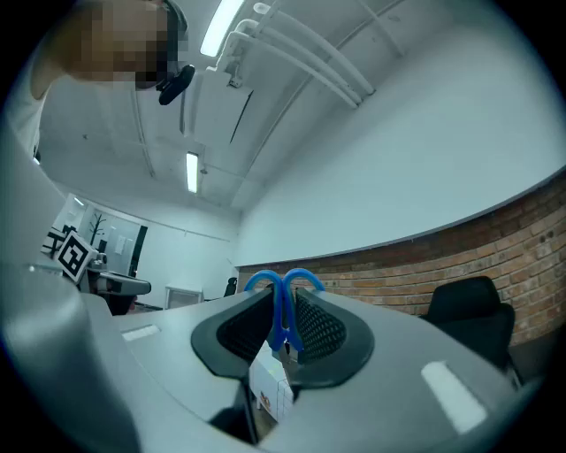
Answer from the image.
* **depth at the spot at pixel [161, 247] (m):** 2.56
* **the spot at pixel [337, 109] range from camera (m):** 1.28
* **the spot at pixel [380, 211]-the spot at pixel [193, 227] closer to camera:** spot at pixel [380, 211]
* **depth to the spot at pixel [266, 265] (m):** 2.08
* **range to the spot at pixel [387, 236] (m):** 0.64
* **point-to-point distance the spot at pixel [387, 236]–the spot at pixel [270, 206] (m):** 1.81
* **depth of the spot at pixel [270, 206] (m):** 2.21
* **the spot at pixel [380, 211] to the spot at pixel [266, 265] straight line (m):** 1.79
